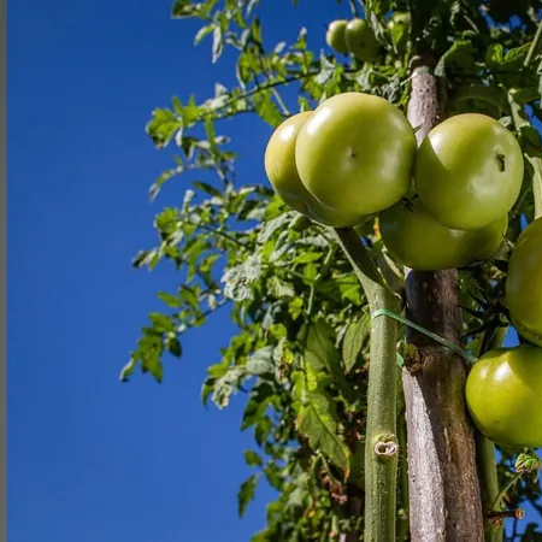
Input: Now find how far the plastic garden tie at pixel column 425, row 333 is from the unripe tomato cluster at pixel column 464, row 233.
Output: Estimated: 58 millimetres.
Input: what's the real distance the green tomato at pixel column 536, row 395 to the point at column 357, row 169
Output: My estimate is 141 millimetres.
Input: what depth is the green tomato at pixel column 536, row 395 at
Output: Roughly 693 millimetres.
